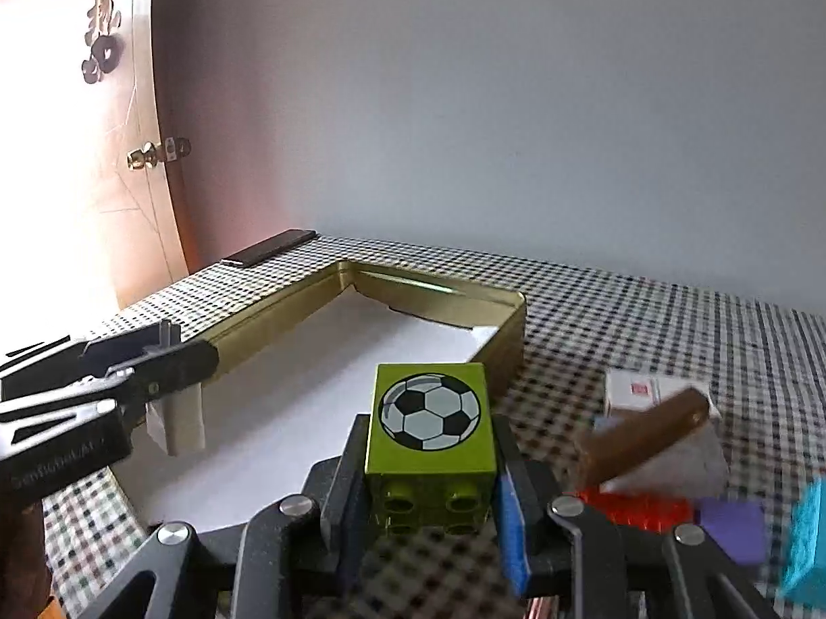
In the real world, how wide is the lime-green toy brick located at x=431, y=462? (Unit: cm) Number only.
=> 3.0
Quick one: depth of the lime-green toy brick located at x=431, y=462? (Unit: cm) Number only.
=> 9.3
